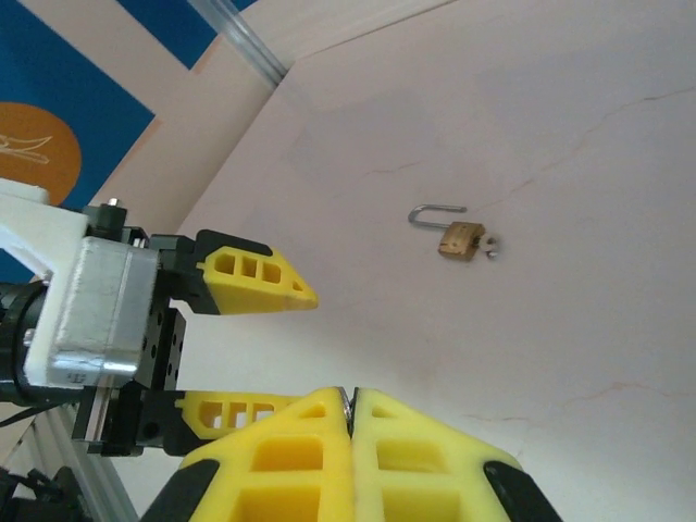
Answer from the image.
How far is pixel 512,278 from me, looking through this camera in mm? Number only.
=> 292
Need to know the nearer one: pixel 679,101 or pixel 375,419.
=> pixel 375,419
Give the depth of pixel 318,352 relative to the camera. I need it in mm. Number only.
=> 370
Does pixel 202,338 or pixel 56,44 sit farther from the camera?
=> pixel 56,44
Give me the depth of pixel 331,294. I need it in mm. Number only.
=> 401
